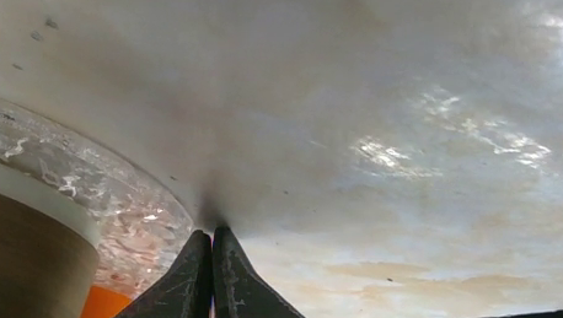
What's the range from the camera to the spot at pixel column 80, row 65 (mm)?
Answer: 89
depth from camera for the spot at pixel column 258, row 48
(in mm)
Answer: 76
Distance, the spot at pixel column 80, row 65 to the spot at pixel column 259, row 242 (mm)?
Answer: 76
Can you tell how far the spot at pixel column 68, row 255 is from the camera (mm)?
Answer: 135
